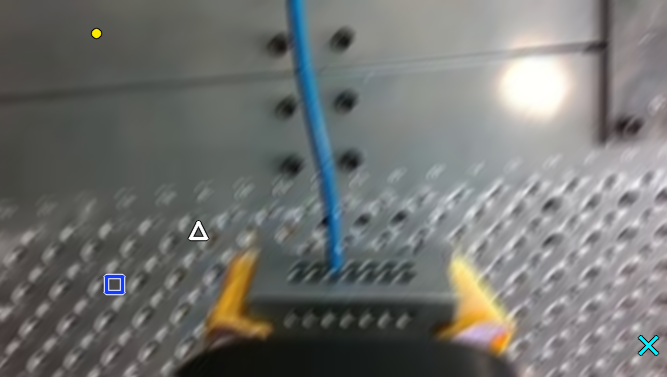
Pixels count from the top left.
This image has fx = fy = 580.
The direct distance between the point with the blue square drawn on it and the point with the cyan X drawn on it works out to twenty-nine centimetres.
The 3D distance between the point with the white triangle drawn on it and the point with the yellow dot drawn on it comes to eleven centimetres.
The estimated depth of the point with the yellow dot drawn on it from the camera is twenty-eight centimetres.
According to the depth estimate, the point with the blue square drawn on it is thirty-one centimetres from the camera.
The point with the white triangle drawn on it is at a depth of thirty centimetres.
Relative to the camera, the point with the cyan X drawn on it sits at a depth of thirty-two centimetres.
